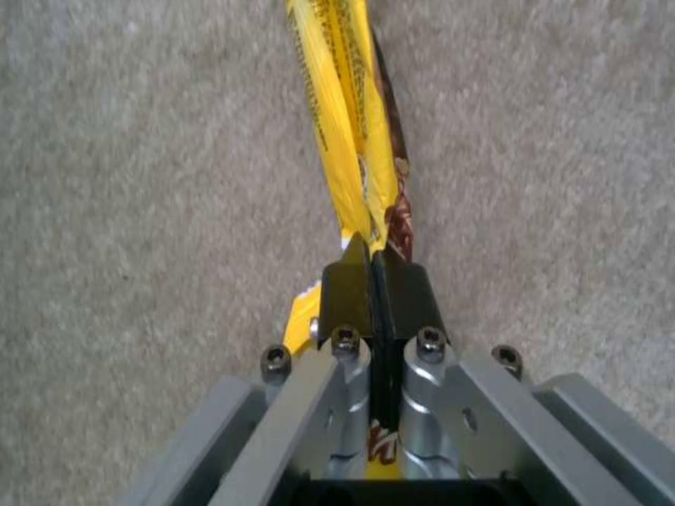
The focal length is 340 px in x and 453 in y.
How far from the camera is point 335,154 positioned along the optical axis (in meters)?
0.14

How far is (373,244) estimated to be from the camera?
0.14 meters

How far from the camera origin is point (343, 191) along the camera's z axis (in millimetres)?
141

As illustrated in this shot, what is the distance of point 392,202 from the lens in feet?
0.45

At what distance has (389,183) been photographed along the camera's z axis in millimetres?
138

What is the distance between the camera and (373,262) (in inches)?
5.23
